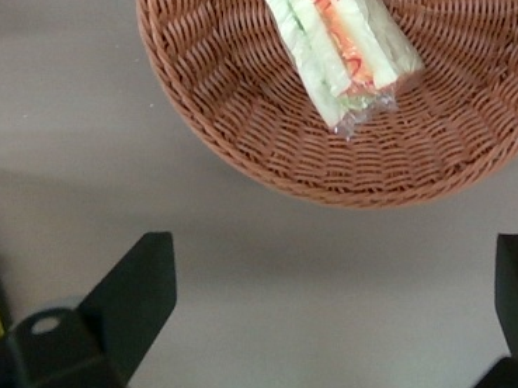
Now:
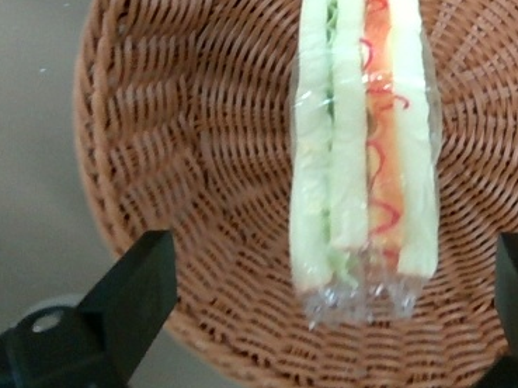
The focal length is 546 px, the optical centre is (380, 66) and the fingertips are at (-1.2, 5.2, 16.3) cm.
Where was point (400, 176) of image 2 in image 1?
[351, 38]
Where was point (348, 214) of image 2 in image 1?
[331, 74]
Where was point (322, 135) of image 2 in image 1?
[301, 42]
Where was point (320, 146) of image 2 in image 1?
[304, 49]
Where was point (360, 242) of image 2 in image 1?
[346, 84]
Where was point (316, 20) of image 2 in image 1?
out of view
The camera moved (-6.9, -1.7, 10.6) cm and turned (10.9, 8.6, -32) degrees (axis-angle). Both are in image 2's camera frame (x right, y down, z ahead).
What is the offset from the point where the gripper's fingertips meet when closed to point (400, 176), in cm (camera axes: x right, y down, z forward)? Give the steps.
Same point in image 1: (351, 38)
Lens distortion: small
With the camera's turn undone = (351, 38) rotated by (-10.9, -8.6, 32) degrees = (262, 103)
Disparity in x = 262 - 400 = -138 px
Pixels from centre = 262 - 380 = -118 px
Depth = (focal length · move right - pixels from centre · move ahead) / disparity = (546 · (-6.9) - (-118) · 10.6) / (-138) = (-3767.4 - (-1250.8)) / (-138) = -2516.6 / (-138) = 18.2 cm
Right of the camera = (x - centre x) · depth / focal length = (400 - 380) · 18.2 / 546 = 0.7 cm
Down from the camera = (y - centre y) · depth / focal length = (176 - 66) · 18.2 / 546 = 3.7 cm
From the fingertips = (right, down, depth) - fingertips = (0.7, 3.7, 18.2) - (-1.2, 5.2, 16.3) = (1.9, -1.5, 1.9) cm
Between the fingers? no
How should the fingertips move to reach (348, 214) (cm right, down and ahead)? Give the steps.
Same point in image 1: (331, 74)
Lens distortion: small
With the camera's turn undone = (331, 74) rotated by (-10.9, -8.6, 32) degrees = (224, 124)
Disparity in x = 224 - 348 = -124 px
Pixels from centre = 224 - 380 = -156 px
Depth = (focal length · move right - pixels from centre · move ahead) / disparity = (546 · (-6.9) - (-156) · 10.6) / (-124) = (-3767.4 - (-1653.6)) / (-124) = -2113.8 / (-124) = 17.0 cm
Right of the camera = (x - centre x) · depth / focal length = (348 - 380) · 17.0 / 546 = -1.0 cm
Down from the camera = (y - centre y) · depth / focal length = (214 - 66) · 17.0 / 546 = 4.6 cm
From the fingertips = (right, down, depth) - fingertips = (-1.0, 4.6, 17.0) - (-1.2, 5.2, 16.3) = (0.2, -0.6, 0.7) cm
Between the fingers? maybe
